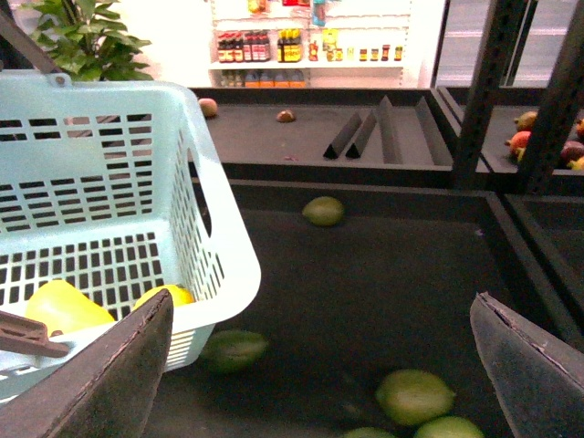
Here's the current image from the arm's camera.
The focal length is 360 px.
If the end effector should aim straight at the mango located at (59, 306), what in-plane move is needed?

left 22.9 centimetres, then down 17.0 centimetres

Tell me how far into the scene the basket located at (214, 229) sits, measured from the camera.

~27.5 centimetres

How far does the TCP still need to travel forward to reach the level of the mango located at (59, 306)?

~18.0 centimetres

how far is the basket located at (214, 229) off the gripper centerline, left or right?

left 6.7 centimetres

